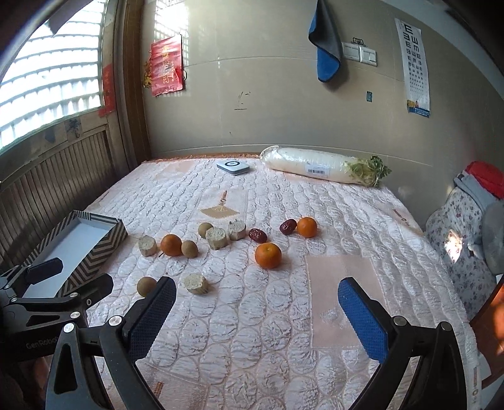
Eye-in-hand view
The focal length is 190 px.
[request] Which lies at a shorter distance from the camera: the small orange located at <268, 254> or the bagged white vegetable located at <308, 162>? Tell me briefly.
[reply] the small orange
[request] To pick up the small orange located at <268, 254>, how wide is it across? Tell me briefly.
[reply] About 3.4cm across.
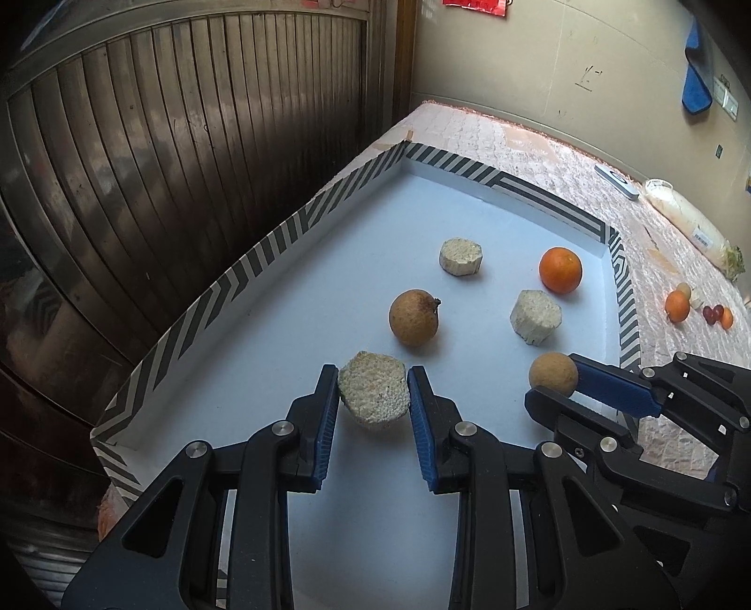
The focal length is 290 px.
[request] Which lies at a shorter distance from the camera: the pale rough chunk located at <374, 388> or the orange located at <559, 263>? Tell me briefly.
[reply] the pale rough chunk
[request] To pick up the pale rough chunk located at <374, 388>, how wide is it across? Tell me briefly.
[reply] About 2.5cm across.
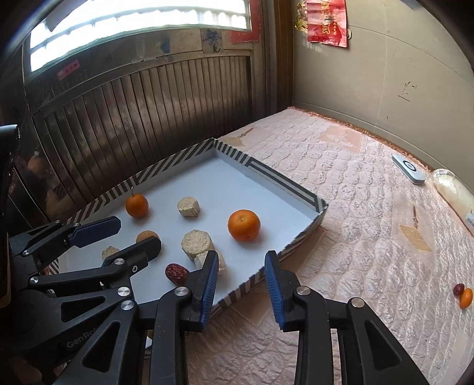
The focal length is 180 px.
[request] To pick up the pale banana slice located at <188, 206>, how wide is it across? Tell me briefly.
[reply] About 2.8cm across.
